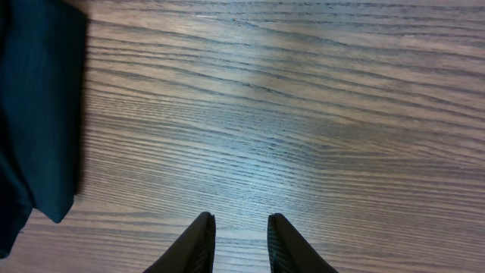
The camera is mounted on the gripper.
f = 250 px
The black cloth located at x=34, y=106: how do the jaws need to move on all three axes to get there (centimetres)? Answer in a sentence.
Answer:
Your fingertips get to the black cloth located at x=34, y=106 if you move the hand 14.1 centimeters left, 2.0 centimeters up and 8.6 centimeters forward.
